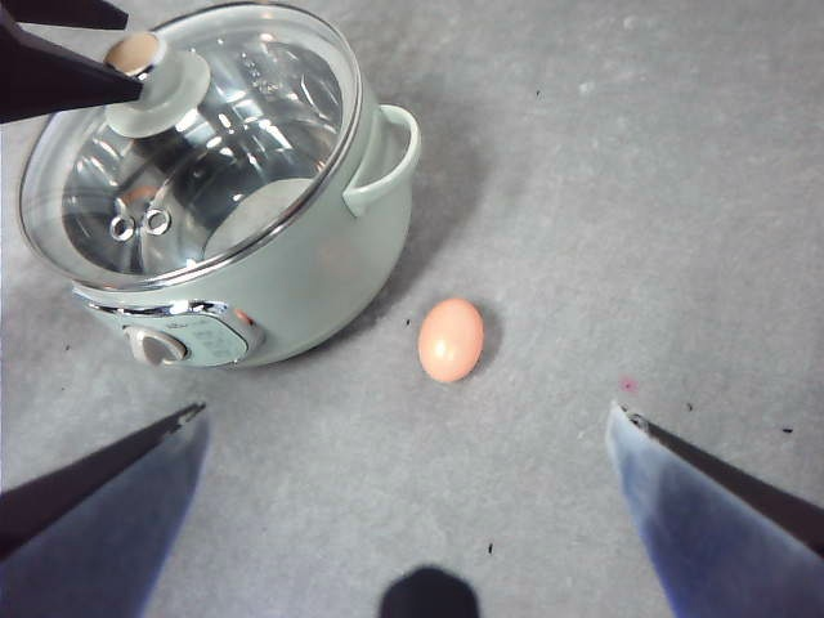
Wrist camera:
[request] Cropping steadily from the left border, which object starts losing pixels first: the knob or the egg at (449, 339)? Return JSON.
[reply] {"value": "the knob"}
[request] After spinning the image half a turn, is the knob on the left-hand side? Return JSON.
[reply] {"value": "no"}
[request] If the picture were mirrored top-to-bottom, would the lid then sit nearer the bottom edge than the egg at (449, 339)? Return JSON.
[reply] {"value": "yes"}
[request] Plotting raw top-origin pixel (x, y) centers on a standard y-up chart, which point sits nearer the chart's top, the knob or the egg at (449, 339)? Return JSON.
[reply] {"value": "the egg"}
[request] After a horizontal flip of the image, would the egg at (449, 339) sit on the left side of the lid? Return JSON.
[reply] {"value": "yes"}
